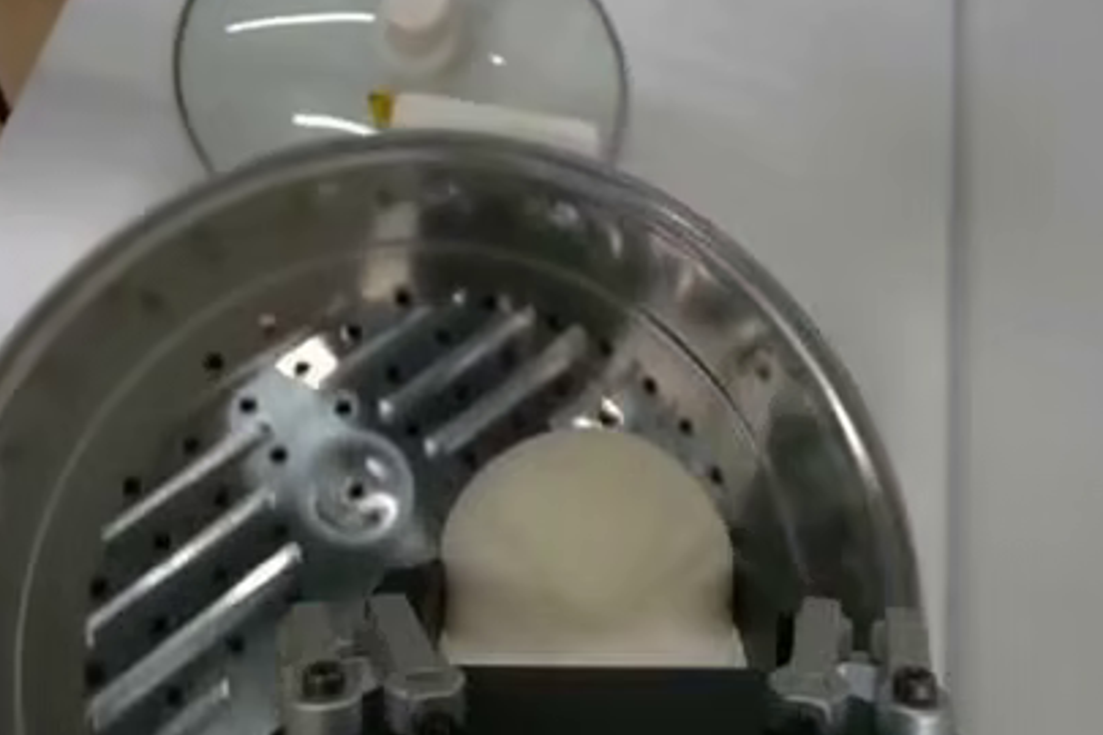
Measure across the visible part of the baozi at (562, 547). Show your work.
Actual span ≈ 7.4 cm
Endpoints: (442, 547), (731, 547)
Span in the image = 731 - 442 = 289 px
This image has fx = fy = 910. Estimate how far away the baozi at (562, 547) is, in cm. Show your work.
Distance from the camera = focal length * actual span / span in the image = 910 * 7.4 / 289 = 23.3 cm
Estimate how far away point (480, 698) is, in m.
0.156
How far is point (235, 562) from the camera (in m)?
0.319
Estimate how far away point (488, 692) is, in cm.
15.8
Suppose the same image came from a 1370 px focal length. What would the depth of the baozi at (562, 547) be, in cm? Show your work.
Distance from the camera = focal length * actual span / span in the image = 1370 * 7.4 / 289 = 35.1 cm
